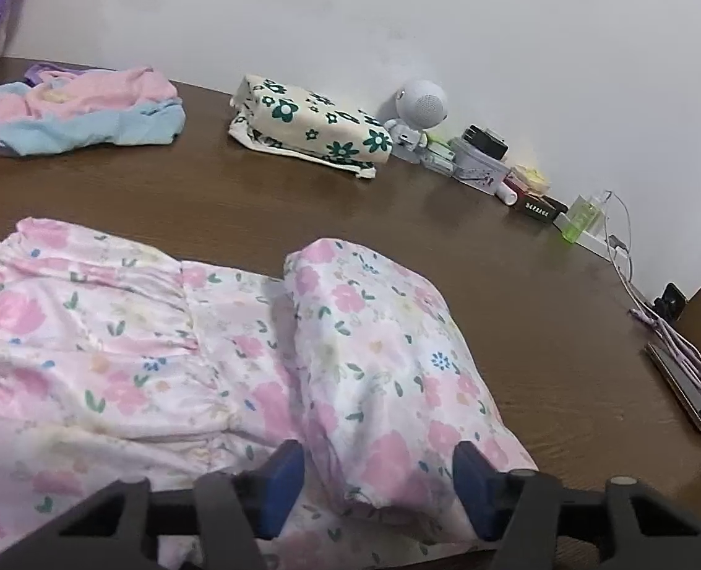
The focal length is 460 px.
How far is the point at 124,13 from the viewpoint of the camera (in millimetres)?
507

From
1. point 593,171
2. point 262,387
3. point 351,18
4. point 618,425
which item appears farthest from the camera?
point 593,171

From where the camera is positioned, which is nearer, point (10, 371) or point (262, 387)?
point (10, 371)

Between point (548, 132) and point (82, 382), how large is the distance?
928mm

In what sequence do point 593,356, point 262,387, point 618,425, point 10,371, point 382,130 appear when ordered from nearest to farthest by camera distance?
point 10,371
point 262,387
point 618,425
point 593,356
point 382,130

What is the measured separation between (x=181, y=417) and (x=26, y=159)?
26.9 centimetres

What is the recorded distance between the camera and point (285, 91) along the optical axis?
50.2 cm

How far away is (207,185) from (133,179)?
0.063 m

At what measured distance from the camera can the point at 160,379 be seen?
0.498 feet

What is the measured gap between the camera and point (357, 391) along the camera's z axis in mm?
174

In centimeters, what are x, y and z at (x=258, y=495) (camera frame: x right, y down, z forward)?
(-2.2, 4.7, 9.6)

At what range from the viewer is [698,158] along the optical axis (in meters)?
1.005

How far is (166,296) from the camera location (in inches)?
7.74

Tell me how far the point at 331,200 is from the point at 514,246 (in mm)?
291

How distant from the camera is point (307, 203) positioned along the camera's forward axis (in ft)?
1.334

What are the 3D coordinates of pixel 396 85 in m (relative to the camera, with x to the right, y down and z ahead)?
(0.070, -0.332, 0.711)

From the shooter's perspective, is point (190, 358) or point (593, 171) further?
point (593, 171)

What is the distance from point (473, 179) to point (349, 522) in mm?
714

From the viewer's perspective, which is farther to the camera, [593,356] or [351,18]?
[351,18]

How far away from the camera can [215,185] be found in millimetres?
359

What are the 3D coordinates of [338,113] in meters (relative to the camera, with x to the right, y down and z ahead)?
(-0.016, -0.194, 0.497)

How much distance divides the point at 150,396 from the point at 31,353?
4.5 centimetres

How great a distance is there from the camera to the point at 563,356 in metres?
0.391
